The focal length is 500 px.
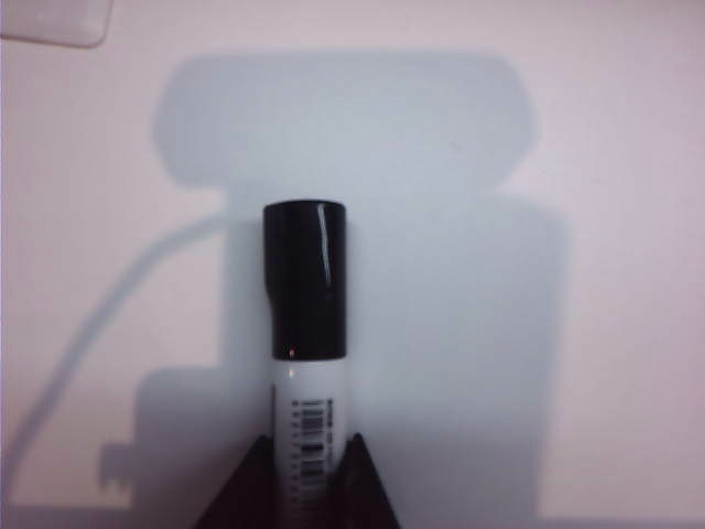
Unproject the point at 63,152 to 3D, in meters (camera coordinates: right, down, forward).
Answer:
(-0.067, -0.025, 0.114)

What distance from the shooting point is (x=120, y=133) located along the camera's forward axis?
11.4 centimetres

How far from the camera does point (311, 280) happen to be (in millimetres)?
94

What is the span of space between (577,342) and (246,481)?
0.074 meters

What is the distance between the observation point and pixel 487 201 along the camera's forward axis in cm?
11.2

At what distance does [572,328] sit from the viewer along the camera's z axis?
110 mm

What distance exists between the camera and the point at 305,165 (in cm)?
11.3

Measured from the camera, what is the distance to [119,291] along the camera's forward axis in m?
0.112

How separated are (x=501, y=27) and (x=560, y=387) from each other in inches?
3.20

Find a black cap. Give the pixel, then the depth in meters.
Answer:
(304, 279), 0.094 meters

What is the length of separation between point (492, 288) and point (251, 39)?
0.078 metres

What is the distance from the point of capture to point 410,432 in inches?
4.30

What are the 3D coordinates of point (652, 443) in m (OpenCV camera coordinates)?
(0.063, 0.039, 0.108)

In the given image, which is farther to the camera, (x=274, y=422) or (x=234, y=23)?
(x=234, y=23)

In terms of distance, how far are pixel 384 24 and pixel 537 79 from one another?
3.7 centimetres

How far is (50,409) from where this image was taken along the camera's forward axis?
11.1 cm
